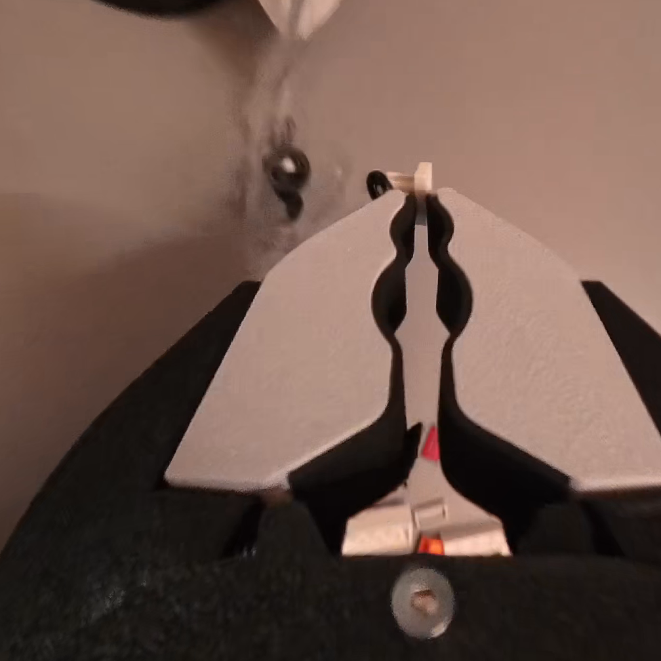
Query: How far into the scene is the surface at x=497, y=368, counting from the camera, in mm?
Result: 77
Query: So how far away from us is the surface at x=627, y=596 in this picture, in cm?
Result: 5.1
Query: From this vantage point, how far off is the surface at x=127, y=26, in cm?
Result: 28.0
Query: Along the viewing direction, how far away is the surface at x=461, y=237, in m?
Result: 0.102
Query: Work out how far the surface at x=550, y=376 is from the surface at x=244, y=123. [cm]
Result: 24.6
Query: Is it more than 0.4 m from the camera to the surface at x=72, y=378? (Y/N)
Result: N.
